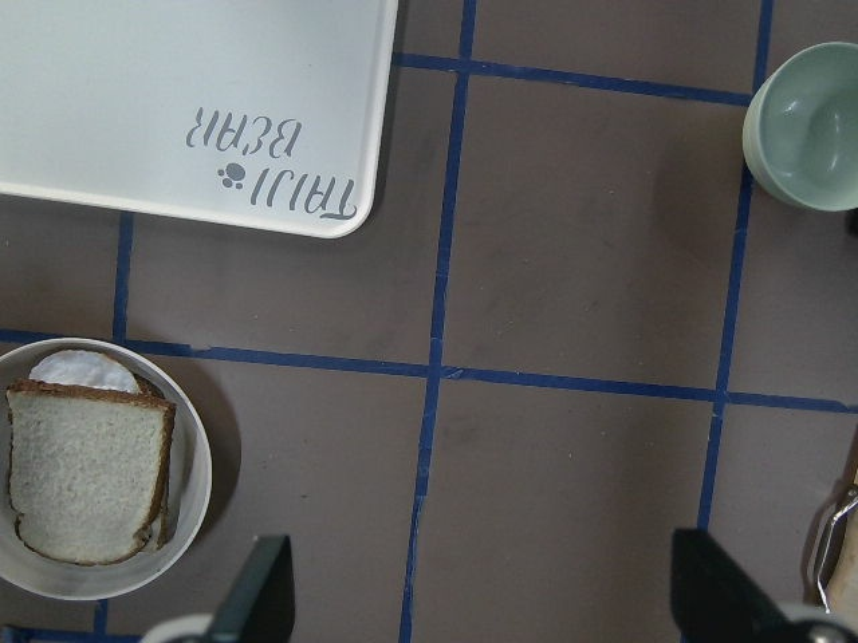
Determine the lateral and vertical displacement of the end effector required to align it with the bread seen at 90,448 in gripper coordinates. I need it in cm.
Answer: left by 26.1 centimeters, down by 6.0 centimeters
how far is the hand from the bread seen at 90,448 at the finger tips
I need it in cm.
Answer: 39.1 centimeters
